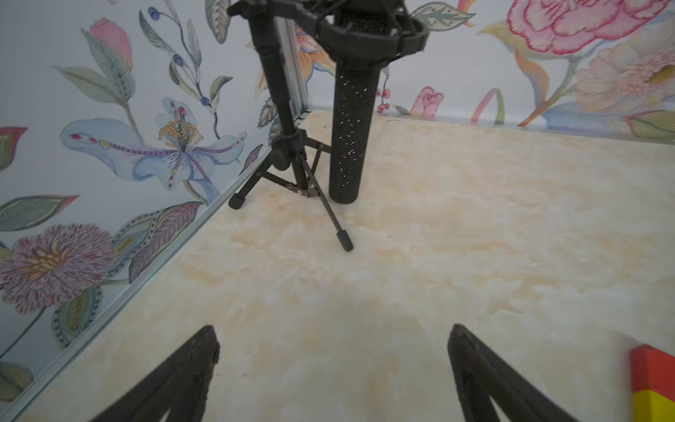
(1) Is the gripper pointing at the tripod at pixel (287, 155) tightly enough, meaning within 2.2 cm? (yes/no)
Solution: No
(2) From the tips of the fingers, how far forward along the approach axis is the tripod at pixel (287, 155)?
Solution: Approximately 0.177 m
